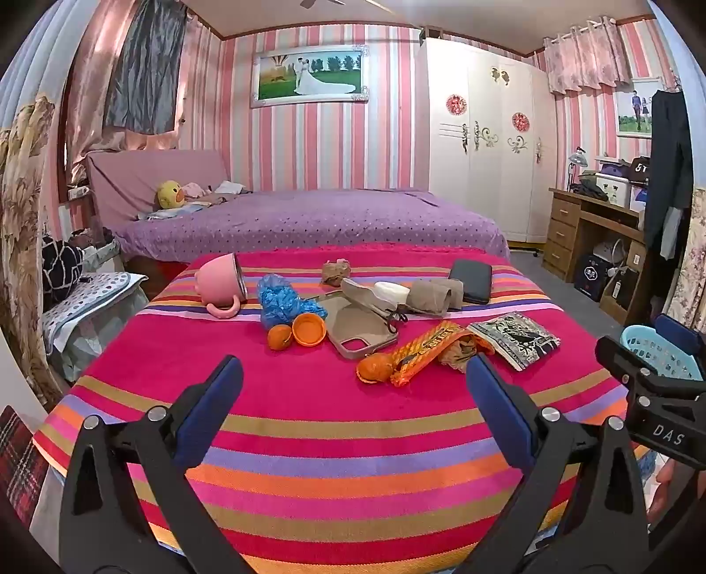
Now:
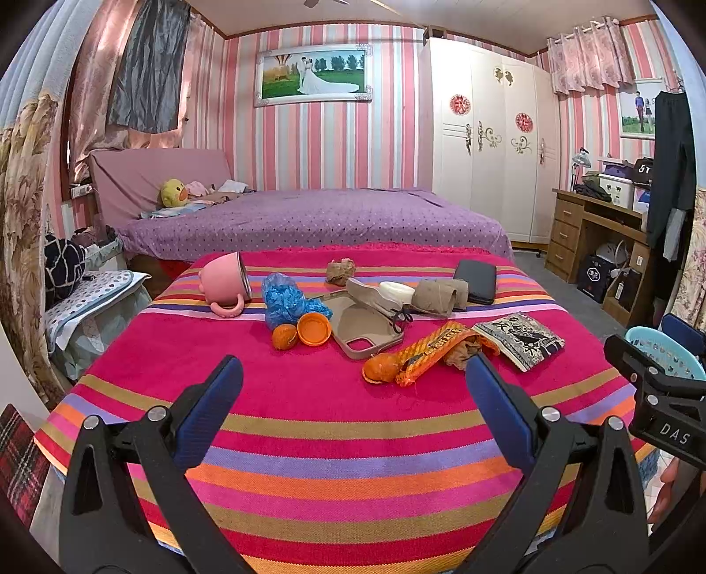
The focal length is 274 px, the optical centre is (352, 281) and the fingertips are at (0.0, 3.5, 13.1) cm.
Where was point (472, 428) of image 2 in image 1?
[465, 428]
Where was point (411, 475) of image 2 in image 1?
[403, 474]
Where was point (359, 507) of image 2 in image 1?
[351, 506]
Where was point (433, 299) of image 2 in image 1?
[427, 298]
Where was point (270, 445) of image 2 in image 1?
[264, 444]
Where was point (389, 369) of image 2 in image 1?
[383, 368]
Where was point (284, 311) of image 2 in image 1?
[280, 312]
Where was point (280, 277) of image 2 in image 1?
[275, 278]
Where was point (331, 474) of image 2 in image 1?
[323, 473]
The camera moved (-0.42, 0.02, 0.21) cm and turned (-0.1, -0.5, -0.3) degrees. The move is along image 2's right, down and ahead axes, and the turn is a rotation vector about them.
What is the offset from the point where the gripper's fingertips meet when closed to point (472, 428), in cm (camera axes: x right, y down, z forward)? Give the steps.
Same point in image 1: (465, 428)
Lens distortion: too large to triangulate
Depth by eye ≈ 19.3 cm
Right of the camera ≈ 10.3 cm
Down from the camera ≈ 12.7 cm
From the fingertips = (right, down, depth) − fingertips = (10.3, 12.7, 19.3) − (0.0, 3.5, 13.1) = (10.3, 9.2, 6.2) cm
Would closing now pinch that exact spot? no
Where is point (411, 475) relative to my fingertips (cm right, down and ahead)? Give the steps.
Same point in image 1: (403, 474)
Lens distortion: too large to triangulate
Depth by eye ≈ 15.9 cm
Right of the camera ≈ 4.3 cm
Down from the camera ≈ 14.2 cm
From the fingertips = (right, down, depth) − fingertips = (4.3, 14.2, 15.9) − (0.0, 3.5, 13.1) = (4.3, 10.7, 2.8) cm
Would closing now pinch that exact spot? no
